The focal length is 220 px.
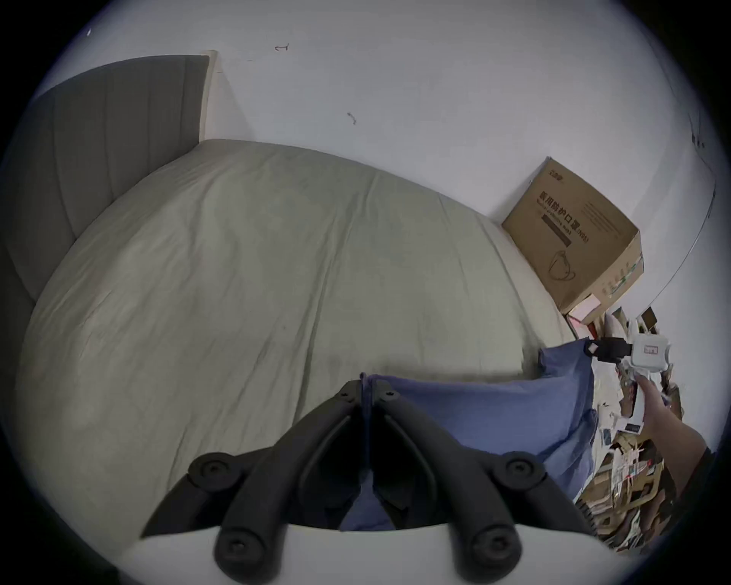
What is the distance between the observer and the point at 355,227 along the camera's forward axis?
1.386 ft

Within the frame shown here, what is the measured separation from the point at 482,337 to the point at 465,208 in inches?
29.29

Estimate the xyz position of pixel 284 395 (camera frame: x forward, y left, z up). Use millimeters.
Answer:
(193, 82, -103)

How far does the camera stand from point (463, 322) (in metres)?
0.360

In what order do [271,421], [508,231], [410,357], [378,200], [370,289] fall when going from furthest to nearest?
[508,231]
[378,200]
[370,289]
[410,357]
[271,421]

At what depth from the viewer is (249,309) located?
236 millimetres

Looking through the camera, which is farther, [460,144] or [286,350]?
[460,144]

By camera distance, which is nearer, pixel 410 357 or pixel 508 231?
pixel 410 357

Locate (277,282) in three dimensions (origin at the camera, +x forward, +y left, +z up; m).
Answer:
(0.276, 0.119, 0.015)

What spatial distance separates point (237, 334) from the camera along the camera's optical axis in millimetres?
212

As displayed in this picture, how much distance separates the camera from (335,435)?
0.070m

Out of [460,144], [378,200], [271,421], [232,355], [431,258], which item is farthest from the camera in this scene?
[460,144]

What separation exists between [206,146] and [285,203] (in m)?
0.528

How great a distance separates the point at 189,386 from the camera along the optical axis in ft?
0.514

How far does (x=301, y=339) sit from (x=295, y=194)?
34.8 cm

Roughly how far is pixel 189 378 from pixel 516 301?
26.71 inches

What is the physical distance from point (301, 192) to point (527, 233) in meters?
1.036

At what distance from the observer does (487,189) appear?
86.9cm

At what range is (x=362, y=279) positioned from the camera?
33.7 centimetres

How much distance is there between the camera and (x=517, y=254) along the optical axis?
0.791 meters

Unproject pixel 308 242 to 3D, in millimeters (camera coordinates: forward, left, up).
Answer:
(347, 95, 86)

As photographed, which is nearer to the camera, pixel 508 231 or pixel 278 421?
pixel 278 421

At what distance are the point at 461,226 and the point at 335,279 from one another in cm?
55.9
